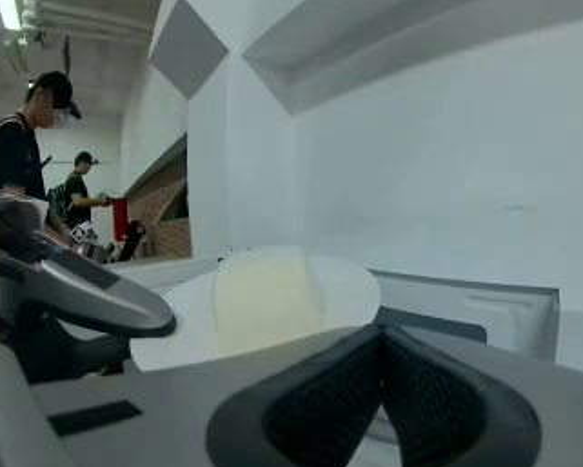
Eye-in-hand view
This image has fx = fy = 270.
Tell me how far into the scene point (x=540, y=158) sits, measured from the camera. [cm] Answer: 27.5 centimeters.
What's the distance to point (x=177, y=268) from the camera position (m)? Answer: 0.323 meters.
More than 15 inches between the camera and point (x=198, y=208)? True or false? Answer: True.
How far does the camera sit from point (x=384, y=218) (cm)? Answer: 54.0 centimeters.
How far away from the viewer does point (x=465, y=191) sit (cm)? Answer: 38.5 centimeters.
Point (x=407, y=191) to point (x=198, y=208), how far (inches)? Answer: 27.0 inches.
